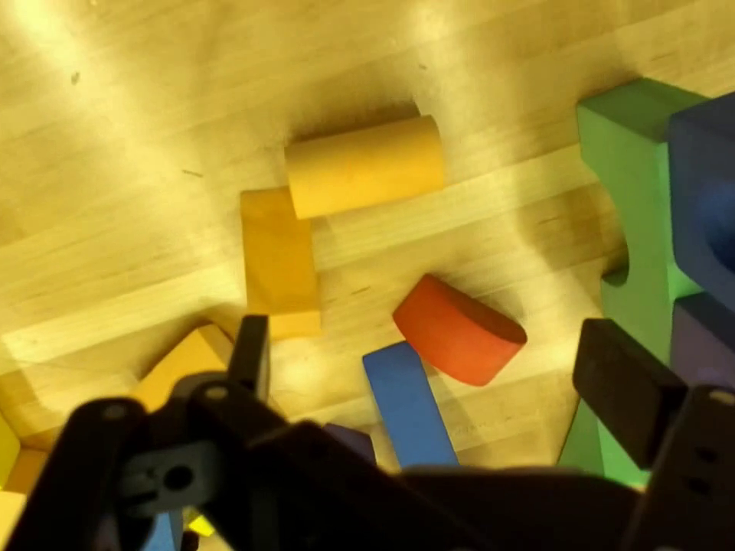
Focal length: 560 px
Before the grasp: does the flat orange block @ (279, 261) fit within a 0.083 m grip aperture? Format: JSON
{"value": true}
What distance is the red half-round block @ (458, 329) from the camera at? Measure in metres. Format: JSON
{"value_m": 0.320}
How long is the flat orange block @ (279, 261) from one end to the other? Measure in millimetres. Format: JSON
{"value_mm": 81}
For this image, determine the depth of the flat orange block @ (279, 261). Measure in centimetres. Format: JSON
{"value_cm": 29.4}
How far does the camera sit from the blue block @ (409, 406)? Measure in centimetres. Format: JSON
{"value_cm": 36.5}
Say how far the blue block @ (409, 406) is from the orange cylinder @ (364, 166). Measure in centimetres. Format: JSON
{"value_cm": 17.3}
